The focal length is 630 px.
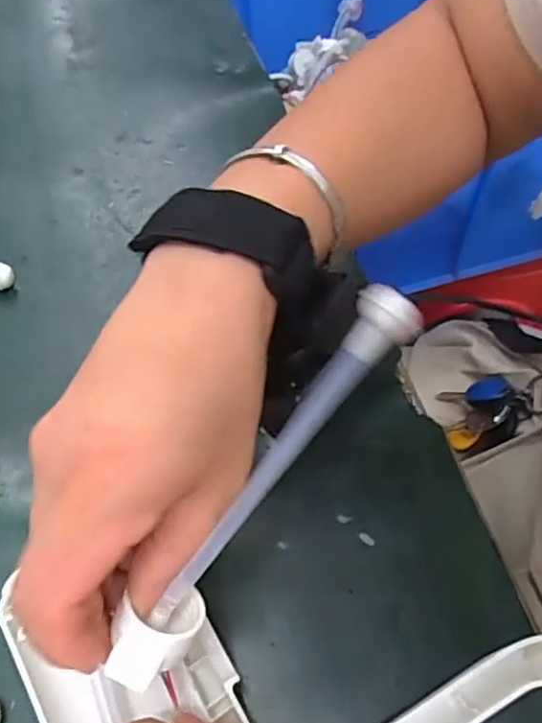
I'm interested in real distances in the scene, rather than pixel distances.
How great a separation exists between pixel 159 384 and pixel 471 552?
180 millimetres

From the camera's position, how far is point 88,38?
0.474 metres

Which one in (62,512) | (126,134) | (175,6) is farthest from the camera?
(175,6)

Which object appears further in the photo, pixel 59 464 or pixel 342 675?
pixel 342 675

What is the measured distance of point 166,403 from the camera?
171mm

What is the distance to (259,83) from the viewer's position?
45.9cm

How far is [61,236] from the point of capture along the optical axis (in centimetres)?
38.1

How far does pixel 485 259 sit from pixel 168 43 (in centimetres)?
41.8

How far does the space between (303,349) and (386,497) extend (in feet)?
0.365

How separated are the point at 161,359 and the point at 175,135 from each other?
11.49 inches

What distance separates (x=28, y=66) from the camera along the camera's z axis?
46.6cm

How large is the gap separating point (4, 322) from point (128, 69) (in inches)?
8.24

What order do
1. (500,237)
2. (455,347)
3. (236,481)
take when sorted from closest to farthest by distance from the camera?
(236,481) → (455,347) → (500,237)

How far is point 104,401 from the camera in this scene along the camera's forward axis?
175mm

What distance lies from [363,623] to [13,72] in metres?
0.442

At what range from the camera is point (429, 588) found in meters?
0.276

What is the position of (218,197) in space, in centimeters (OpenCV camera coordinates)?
(-1.7, -5.5, 21.0)

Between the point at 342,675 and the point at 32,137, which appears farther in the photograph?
the point at 32,137

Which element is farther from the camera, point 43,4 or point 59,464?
point 43,4

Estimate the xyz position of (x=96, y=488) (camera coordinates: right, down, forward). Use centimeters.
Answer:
(-4.4, 3.2, 16.1)

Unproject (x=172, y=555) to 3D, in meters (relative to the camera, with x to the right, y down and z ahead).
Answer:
(-0.030, 0.060, 0.198)

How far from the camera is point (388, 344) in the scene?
0.191 metres

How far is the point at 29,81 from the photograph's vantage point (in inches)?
18.15
